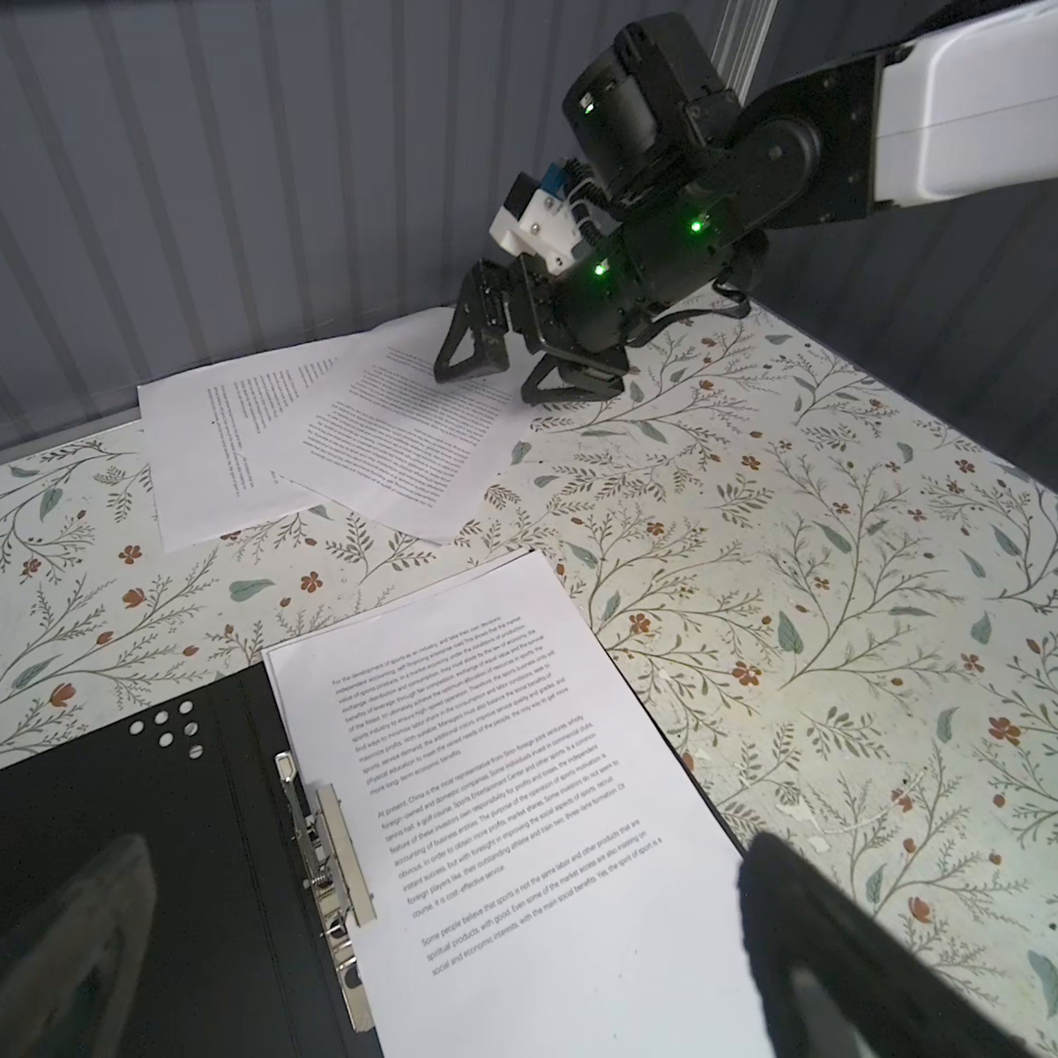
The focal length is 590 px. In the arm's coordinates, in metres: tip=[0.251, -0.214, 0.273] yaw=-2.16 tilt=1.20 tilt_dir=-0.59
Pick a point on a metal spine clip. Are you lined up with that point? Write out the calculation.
Metal spine clip: at (333, 883)
Spot straight below the gripper: (432, 1024)
Error right in the picture ≈ -0.053 m
Error up in the picture ≈ 0.056 m
Picture right, in the arm's axes = (cos(yaw), sin(yaw)) = (cos(-2.16), sin(-2.16)) = (-0.556, -0.831)
Picture up, in the arm's axes = (-sin(yaw), cos(yaw)) = (0.831, -0.556)
Move = error right × picture right + error up × picture up = -0.053 × (-0.556, -0.831) + 0.056 × (0.831, -0.556) = (0.076, 0.013) m
Goal = tip + move = (0.251, -0.214) + (0.076, 0.013) = (0.327, -0.201) m
Length of the move = √(0.076² + 0.013²) = 0.077 m
Lined up (within 0.02 m)? 0.077 ≥ 0.02, so no
